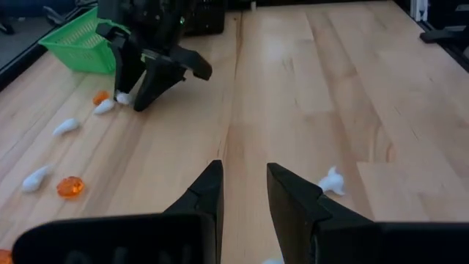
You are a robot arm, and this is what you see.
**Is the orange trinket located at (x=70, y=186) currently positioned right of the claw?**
No

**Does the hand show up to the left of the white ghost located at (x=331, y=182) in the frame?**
Yes

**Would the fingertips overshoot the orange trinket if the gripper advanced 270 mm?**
Yes

